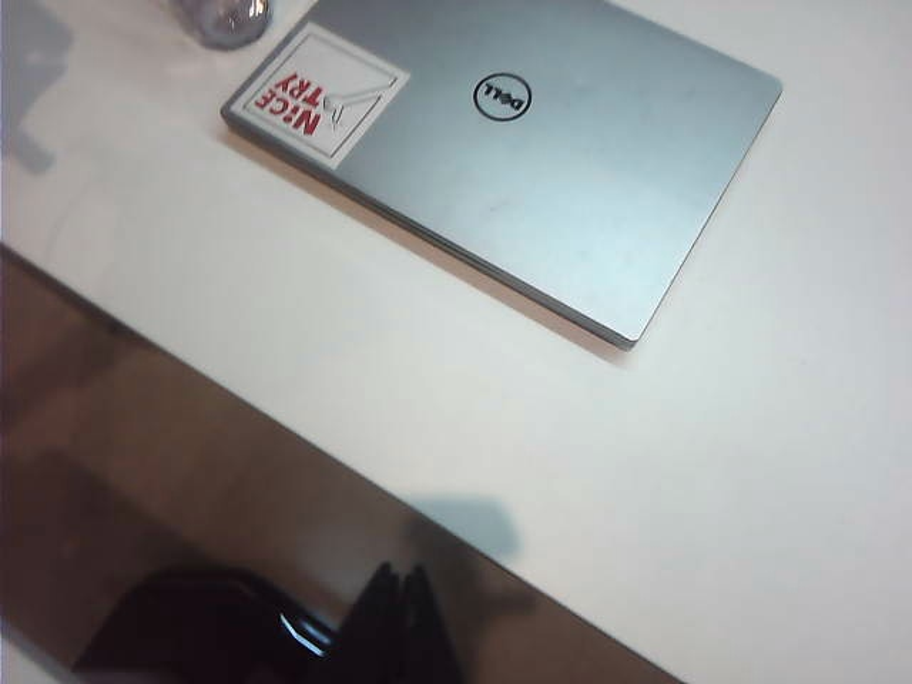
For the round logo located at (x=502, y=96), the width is 3.9cm.
